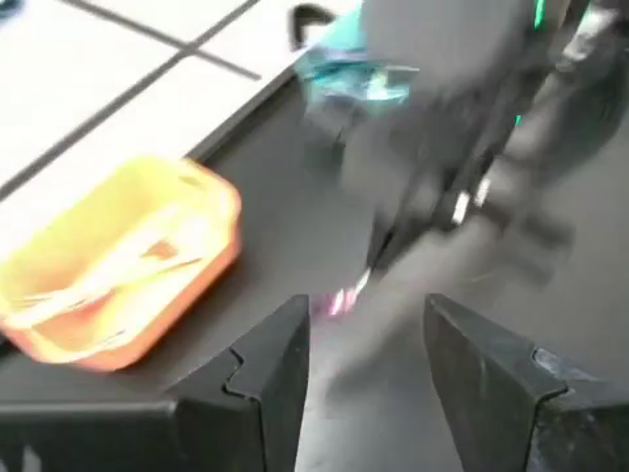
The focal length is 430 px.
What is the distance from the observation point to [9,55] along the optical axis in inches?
85.43

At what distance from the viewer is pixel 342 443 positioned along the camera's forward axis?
35.1 cm

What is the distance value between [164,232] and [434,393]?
1.075 feet

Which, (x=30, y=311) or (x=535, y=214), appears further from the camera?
(x=535, y=214)

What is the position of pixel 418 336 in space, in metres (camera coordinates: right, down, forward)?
(0.099, 0.095, 0.398)

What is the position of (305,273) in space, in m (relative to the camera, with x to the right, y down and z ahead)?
(-0.008, 0.039, 0.444)

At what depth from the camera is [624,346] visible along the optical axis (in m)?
0.376

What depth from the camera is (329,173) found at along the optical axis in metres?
0.516

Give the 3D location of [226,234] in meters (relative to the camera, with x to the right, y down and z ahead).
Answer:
(-0.083, -0.002, 0.404)

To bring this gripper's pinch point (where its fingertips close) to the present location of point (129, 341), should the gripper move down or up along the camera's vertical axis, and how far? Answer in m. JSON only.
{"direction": "down", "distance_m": 0.069}

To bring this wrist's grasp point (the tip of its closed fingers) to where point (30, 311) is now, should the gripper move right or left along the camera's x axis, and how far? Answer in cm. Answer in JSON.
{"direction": "left", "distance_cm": 25.0}

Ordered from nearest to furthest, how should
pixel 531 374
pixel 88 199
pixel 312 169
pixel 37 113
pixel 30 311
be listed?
pixel 531 374
pixel 30 311
pixel 88 199
pixel 312 169
pixel 37 113

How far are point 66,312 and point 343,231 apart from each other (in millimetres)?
283

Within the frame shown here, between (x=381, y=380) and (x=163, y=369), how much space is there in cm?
20.4

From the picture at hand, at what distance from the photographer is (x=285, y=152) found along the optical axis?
540 mm

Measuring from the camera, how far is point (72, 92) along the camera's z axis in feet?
6.483

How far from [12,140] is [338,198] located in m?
1.892

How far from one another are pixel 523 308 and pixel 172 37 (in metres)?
2.266

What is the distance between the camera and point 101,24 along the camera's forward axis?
2.274 metres

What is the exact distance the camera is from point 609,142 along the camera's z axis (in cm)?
51.2

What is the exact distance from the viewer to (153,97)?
1.910 meters

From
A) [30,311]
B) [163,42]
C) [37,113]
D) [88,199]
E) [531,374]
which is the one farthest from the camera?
[163,42]

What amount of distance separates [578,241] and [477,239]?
106 millimetres

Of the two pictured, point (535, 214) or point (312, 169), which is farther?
point (312, 169)

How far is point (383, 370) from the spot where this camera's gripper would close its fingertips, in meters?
0.296

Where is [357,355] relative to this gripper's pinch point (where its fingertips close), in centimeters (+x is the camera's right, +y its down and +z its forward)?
(2.6, 9.1, 28.3)
